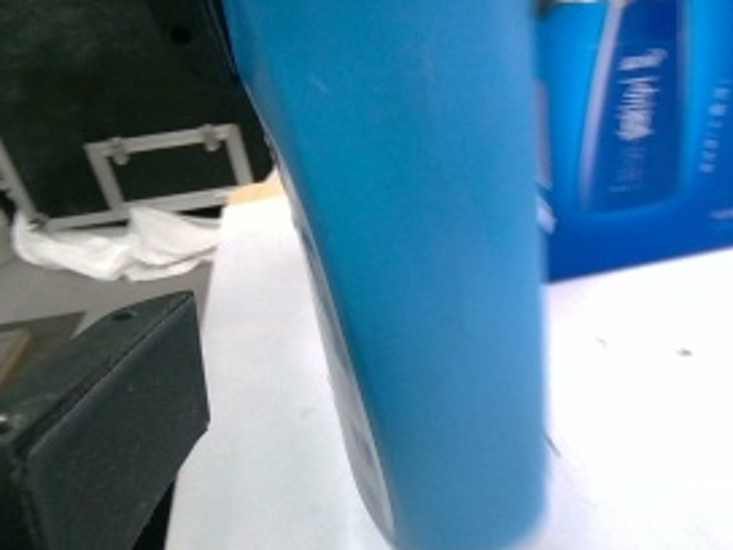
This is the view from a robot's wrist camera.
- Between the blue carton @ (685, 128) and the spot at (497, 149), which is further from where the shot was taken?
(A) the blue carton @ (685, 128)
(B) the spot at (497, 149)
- A
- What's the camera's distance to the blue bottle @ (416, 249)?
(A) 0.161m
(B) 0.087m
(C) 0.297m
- B
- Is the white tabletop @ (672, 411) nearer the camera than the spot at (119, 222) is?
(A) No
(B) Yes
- B
